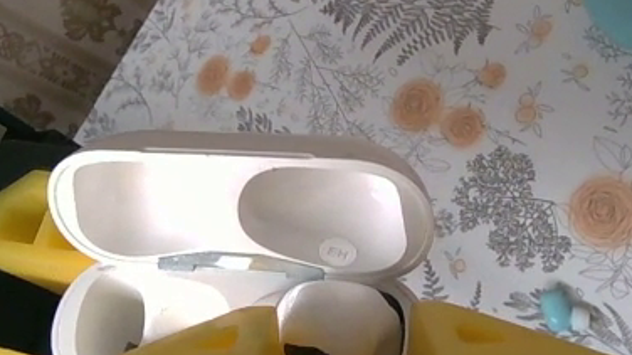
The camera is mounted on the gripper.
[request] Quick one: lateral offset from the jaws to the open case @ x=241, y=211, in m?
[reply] 0.016 m left, more or less.
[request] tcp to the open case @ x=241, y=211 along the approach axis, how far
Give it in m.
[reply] Around 0.012 m to go.
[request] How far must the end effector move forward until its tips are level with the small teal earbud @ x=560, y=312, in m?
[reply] Looks like 0.191 m.
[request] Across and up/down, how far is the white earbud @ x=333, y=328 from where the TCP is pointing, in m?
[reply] Move the gripper 0.002 m left and 0.001 m up.
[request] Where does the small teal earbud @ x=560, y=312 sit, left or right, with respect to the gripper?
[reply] Looks like right.
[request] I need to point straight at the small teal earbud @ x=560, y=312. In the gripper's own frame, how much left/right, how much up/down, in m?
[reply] The in-plane displacement from the gripper axis to the small teal earbud @ x=560, y=312 amounts to 0.118 m right and 0.183 m down.
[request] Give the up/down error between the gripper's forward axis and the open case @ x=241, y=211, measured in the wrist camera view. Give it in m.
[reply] Roughly 0.013 m up.
